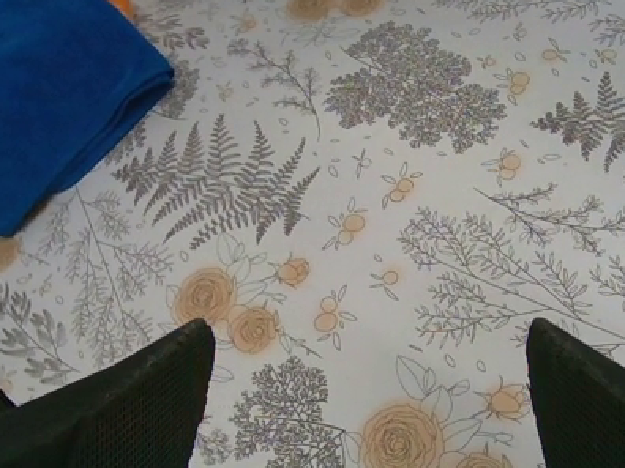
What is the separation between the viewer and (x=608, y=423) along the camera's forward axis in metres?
0.092

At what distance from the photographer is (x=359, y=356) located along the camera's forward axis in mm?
316

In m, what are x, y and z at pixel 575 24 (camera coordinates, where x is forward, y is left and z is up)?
(0.367, -0.160, 0.128)

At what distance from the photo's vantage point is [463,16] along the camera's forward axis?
40.4 cm

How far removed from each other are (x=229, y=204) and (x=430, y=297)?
0.148m

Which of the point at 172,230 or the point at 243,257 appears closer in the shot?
the point at 243,257

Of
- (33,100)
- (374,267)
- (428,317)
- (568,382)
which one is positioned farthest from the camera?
(33,100)

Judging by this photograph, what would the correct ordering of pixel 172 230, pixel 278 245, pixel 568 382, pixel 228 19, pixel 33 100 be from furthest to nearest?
pixel 228 19, pixel 33 100, pixel 172 230, pixel 278 245, pixel 568 382

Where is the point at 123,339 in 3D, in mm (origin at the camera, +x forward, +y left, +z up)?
(377, 111, -63)

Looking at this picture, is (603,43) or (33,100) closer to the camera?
(603,43)

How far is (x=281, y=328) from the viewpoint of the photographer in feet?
1.118

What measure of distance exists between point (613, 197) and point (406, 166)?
11.6 centimetres

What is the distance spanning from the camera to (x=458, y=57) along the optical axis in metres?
0.389

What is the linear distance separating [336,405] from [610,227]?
164 mm

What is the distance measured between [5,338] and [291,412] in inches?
8.27

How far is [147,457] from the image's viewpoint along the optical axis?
109mm

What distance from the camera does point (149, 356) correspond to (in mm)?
120

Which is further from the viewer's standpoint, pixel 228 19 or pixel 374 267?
pixel 228 19

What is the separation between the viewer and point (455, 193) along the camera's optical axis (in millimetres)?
342

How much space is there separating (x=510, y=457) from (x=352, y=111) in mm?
231

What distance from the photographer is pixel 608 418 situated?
0.301 feet

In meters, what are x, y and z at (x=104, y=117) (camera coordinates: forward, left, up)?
(0.453, 0.144, 0.082)

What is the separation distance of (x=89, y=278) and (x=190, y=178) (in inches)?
3.56
